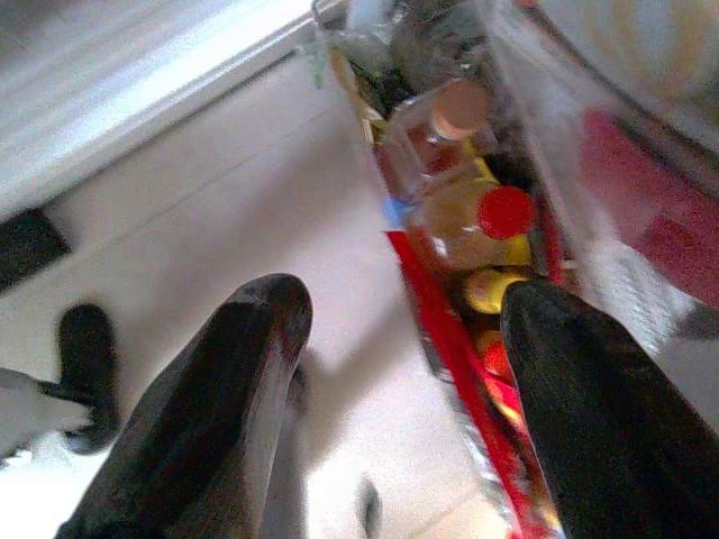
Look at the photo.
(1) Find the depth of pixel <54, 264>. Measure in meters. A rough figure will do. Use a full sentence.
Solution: The range from the camera to pixel <54, 264> is 0.62 meters.
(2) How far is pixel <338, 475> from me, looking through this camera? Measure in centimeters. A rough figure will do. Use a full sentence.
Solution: Measured from the camera, pixel <338, 475> is 65 centimeters away.
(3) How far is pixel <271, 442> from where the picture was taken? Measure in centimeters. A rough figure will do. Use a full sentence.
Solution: The camera is separated from pixel <271, 442> by 7 centimeters.
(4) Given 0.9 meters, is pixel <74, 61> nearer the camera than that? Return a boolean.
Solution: true
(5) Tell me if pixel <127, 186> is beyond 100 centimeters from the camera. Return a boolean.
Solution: false
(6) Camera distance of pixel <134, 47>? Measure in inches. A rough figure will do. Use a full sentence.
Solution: The range from the camera to pixel <134, 47> is 21 inches.
